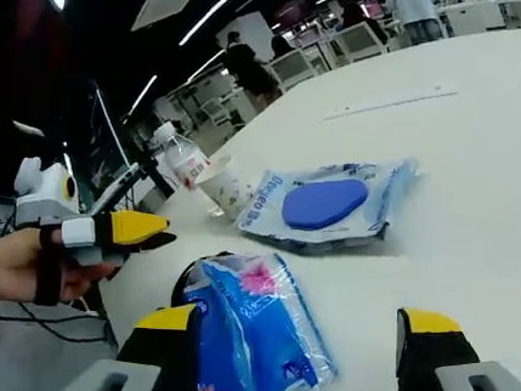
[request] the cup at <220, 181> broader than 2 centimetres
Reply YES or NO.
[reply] YES.
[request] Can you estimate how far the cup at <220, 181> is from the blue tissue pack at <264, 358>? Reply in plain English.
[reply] Roughly 23.8 centimetres in a straight line.
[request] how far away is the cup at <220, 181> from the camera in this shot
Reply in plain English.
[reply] Estimated at 32.8 centimetres.
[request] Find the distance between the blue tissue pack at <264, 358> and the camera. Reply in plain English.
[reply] 14.4 centimetres or so.
